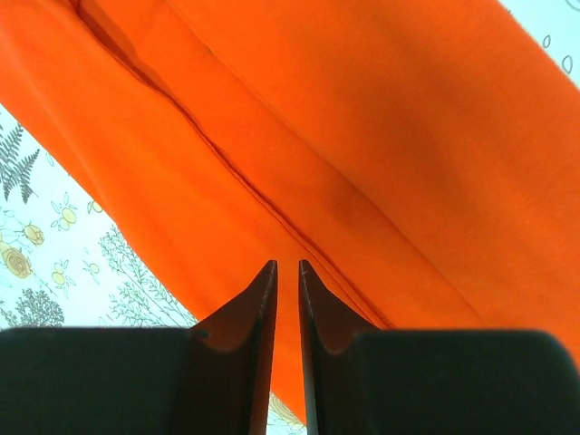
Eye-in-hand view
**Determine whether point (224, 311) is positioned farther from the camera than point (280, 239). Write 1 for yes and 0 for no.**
0

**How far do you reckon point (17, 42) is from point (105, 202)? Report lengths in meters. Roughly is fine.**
0.11

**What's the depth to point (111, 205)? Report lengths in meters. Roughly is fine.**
0.24

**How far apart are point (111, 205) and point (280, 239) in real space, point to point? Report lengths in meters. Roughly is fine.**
0.12

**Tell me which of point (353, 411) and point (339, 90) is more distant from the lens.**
point (339, 90)

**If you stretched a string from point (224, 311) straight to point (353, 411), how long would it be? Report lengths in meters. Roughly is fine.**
0.05

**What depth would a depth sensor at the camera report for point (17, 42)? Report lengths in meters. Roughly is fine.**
0.22

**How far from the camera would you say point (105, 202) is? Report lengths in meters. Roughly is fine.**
0.24

